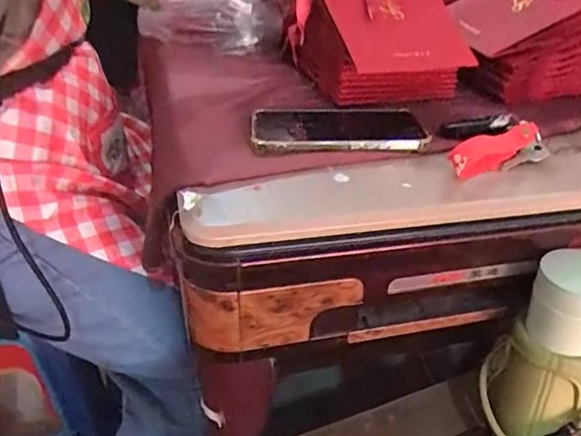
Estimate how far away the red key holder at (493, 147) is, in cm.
48.2
